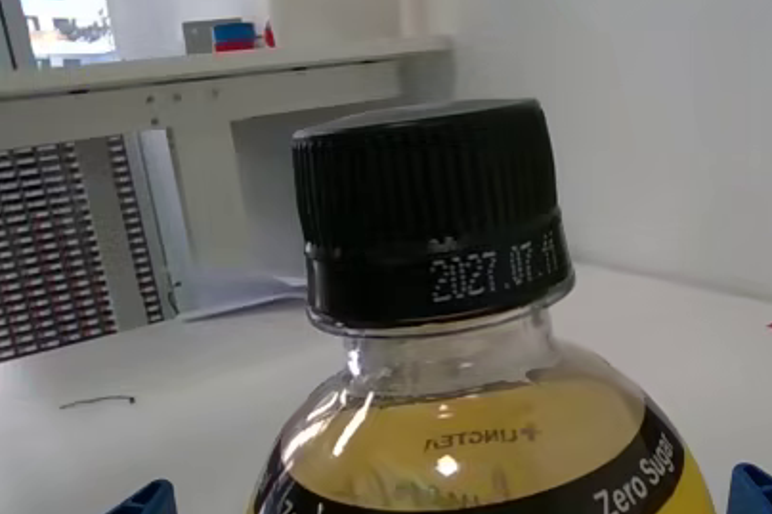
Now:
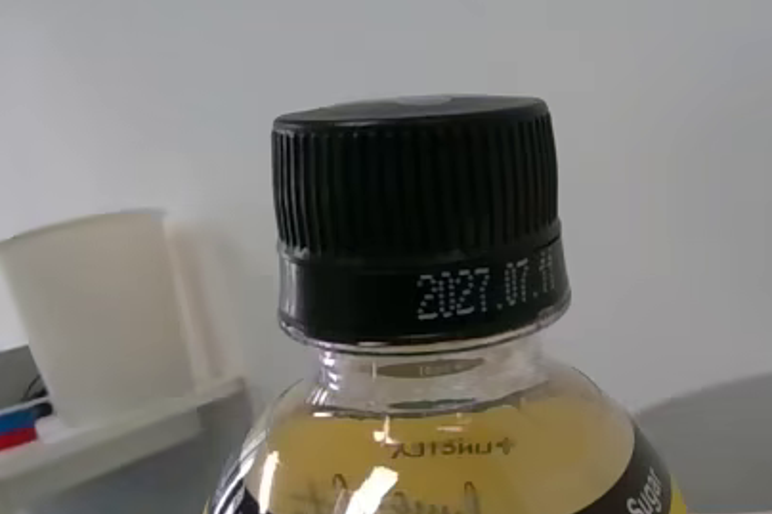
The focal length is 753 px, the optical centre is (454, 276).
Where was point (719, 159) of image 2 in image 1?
out of view
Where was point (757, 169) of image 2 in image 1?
out of view
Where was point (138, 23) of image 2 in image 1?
out of view
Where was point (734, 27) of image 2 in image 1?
out of view
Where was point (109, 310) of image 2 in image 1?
out of view
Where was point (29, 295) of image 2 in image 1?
out of view
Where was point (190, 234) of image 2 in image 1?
out of view
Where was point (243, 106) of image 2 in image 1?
out of view
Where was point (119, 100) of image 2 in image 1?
out of view
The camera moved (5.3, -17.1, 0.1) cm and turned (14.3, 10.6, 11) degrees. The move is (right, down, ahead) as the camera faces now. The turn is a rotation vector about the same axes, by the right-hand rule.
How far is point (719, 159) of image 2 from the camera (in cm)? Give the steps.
Same point in image 1: out of view, so can't triangulate
Depth by eye ≈ 45.8 cm
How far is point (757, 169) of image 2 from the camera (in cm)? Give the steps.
Same point in image 1: out of view, so can't triangulate
Depth by eye ≈ 44.3 cm
